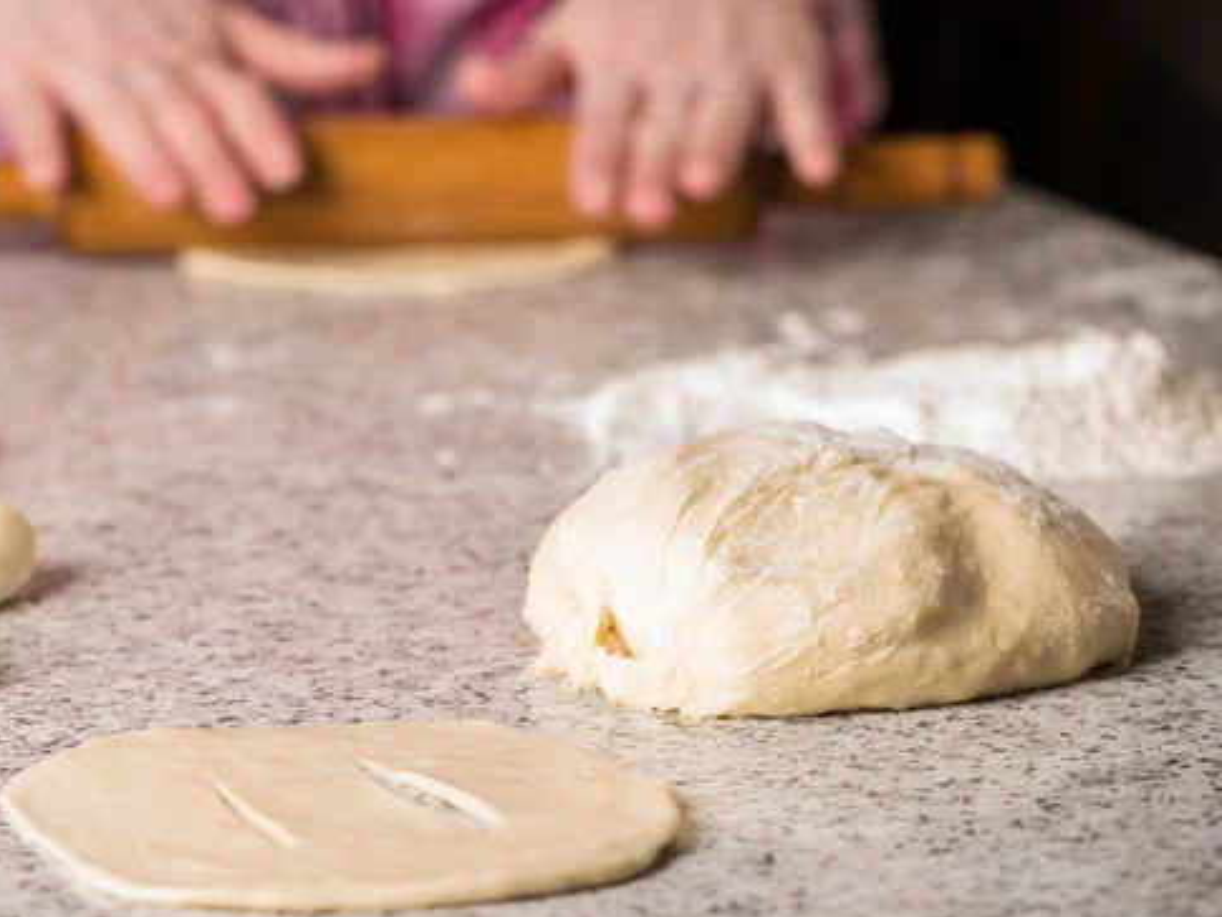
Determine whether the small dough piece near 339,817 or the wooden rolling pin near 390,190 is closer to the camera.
The small dough piece
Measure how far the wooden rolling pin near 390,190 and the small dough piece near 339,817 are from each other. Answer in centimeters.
48.5 cm
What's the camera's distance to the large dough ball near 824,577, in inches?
27.5 in
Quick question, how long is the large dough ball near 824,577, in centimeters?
14.2 cm
